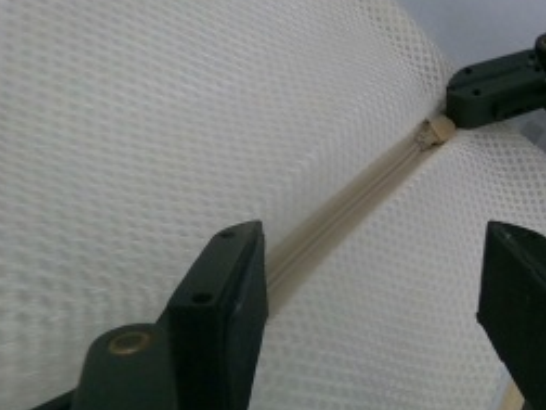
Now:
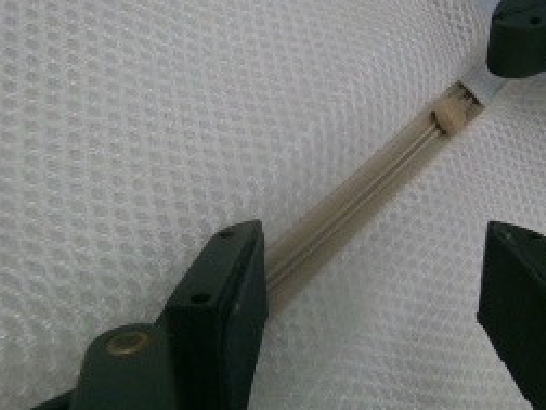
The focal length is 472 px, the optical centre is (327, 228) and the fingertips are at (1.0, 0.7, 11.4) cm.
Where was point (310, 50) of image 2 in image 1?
[310, 95]
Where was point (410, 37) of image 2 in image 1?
[387, 85]
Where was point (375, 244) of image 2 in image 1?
[362, 249]
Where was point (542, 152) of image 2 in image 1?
[495, 177]
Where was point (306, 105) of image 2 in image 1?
[307, 133]
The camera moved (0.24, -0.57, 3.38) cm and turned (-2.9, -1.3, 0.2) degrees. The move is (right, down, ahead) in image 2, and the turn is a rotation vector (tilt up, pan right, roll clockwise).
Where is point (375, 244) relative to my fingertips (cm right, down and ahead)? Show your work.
Match in image 1: (362, 249)
Lens distortion: small
With the camera's turn undone = (362, 249) rotated by (2.9, 1.3, -0.2) degrees = (373, 225)
Shift in y = 225 - 244 = -19 px
Pixels from centre = 225 - 228 = -3 px
Depth = (focal length * move down - pixels from centre * move ahead) / shift = (472 * (-0.57) - (-3) * 3.38) / (-19) = (-269.04 - (-10.14)) / (-19) = -258.9 / (-19) = 13.6 cm
Right of the camera = (x - centre x) * depth / focal length = (375 - 327) * 13.6 / 472 = 1.4 cm
Down from the camera = (y - centre y) * depth / focal length = (244 - 228) * 13.6 / 472 = 0.5 cm
Offset = (right, down, depth) - fingertips = (1.4, 0.5, 13.6) - (1.0, 0.7, 11.4) = (0.4, -0.2, 2.2) cm
Between the fingers? no
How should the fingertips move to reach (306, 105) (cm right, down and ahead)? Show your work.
Match in image 1: (307, 133)
Lens distortion: small
With the camera's turn undone = (307, 133) rotated by (2.9, 1.3, -0.2) degrees = (317, 108)
Shift in x = 317 - 306 = 11 px
Pixels from centre = 317 - 327 = -10 px
Depth = (focal length * move right - pixels from centre * move ahead) / shift = (472 * 0.24 - (-10) * 3.38) / 11 = (113.28 - (-33.8)) / 11 = 147.08 / 11 = 13.4 cm
Right of the camera = (x - centre x) * depth / focal length = (306 - 327) * 13.4 / 472 = -0.6 cm
Down from the camera = (y - centre y) * depth / focal length = (105 - 228) * 13.4 / 472 = -3.5 cm
Offset = (right, down, depth) - fingertips = (-0.6, -3.5, 13.4) - (1.0, 0.7, 11.4) = (-1.6, -4.2, 2.0) cm
Between the fingers? no
